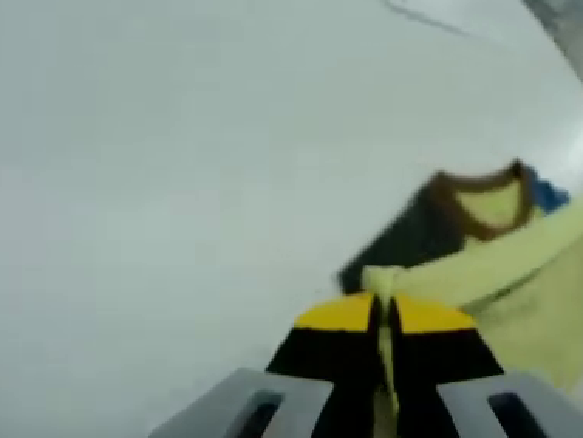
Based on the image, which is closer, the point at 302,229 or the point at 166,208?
the point at 166,208

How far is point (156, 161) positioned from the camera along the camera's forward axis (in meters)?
0.17

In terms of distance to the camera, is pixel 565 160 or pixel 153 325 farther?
pixel 565 160

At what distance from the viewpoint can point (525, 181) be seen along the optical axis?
0.858ft

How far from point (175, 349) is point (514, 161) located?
325 mm

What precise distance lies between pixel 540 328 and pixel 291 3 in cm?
35.2

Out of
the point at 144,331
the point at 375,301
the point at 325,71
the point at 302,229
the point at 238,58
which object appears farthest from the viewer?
the point at 325,71

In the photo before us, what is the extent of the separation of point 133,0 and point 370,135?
21.6 cm

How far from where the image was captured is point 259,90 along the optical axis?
0.21 meters

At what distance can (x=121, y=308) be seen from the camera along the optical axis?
13.7cm

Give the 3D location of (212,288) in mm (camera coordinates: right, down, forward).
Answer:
(-39, 34, 156)

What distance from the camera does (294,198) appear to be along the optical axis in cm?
18.8

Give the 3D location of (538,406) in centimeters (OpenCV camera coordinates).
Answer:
(4.7, 4.4, 4.7)

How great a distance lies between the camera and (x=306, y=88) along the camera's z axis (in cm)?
22.1

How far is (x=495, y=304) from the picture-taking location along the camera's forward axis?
187 millimetres

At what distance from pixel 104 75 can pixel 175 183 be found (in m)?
0.09

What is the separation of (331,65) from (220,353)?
0.22m

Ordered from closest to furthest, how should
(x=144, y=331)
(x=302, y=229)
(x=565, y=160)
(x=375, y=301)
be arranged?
1. (x=375, y=301)
2. (x=144, y=331)
3. (x=302, y=229)
4. (x=565, y=160)

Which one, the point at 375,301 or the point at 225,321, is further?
the point at 225,321

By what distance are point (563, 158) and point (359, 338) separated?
1.476 ft

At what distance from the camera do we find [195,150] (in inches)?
6.98

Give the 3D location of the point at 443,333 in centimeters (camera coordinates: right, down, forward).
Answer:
(4.1, 3.5, 8.4)

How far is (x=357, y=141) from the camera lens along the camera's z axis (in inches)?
8.64
